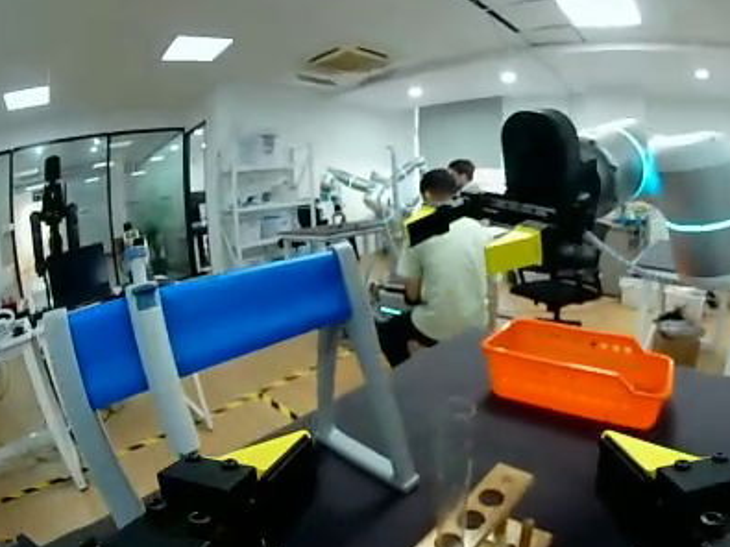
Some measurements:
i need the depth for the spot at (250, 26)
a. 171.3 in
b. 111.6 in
b
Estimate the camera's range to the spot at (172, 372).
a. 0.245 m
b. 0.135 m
a
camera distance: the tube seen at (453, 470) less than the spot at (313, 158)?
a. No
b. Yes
b
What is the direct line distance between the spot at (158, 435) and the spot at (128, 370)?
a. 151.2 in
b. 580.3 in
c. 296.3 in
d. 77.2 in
d
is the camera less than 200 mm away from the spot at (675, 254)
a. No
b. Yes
a
